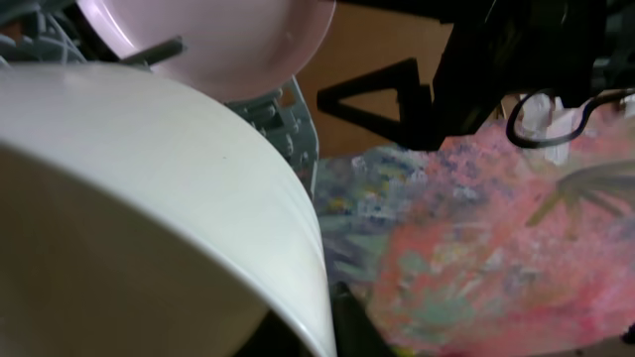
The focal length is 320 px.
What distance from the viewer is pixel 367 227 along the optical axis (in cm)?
93.0

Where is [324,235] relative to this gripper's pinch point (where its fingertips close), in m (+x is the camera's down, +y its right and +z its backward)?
(0.132, 0.020, -0.860)

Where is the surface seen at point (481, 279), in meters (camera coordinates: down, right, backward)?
(0.316, 0.517, -1.015)

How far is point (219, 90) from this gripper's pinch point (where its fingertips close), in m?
0.227

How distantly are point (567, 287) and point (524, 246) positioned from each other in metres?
0.240

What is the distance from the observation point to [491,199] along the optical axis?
2.795 ft

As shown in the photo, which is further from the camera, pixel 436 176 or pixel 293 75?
pixel 436 176

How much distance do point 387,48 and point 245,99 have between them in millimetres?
431

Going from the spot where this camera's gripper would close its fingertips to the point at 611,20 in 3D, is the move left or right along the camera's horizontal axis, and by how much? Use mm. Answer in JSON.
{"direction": "right", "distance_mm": 130}

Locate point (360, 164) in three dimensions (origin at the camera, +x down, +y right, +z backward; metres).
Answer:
(-0.039, 0.106, -0.813)

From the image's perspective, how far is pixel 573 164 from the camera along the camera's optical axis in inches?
30.61

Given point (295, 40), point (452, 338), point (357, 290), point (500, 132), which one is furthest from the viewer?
point (452, 338)

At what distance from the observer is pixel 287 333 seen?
0.062 m

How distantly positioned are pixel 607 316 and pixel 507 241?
52.8cm

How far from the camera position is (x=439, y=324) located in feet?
3.758

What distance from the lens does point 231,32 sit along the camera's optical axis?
0.264 m

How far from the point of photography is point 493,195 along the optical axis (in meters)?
0.846

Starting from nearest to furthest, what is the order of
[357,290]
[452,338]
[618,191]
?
[618,191]
[357,290]
[452,338]

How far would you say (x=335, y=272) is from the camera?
1039 mm

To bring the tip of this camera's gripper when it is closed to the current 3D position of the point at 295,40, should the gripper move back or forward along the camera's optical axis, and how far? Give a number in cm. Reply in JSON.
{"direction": "forward", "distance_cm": 16.8}

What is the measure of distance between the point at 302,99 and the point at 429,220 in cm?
60.8

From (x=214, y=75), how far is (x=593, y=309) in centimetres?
135.3

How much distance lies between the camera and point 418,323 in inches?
45.28

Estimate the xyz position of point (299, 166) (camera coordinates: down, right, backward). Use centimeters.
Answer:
(-1.9, -2.7, -45.4)

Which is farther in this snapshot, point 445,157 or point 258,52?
point 445,157

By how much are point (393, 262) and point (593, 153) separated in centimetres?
58.3
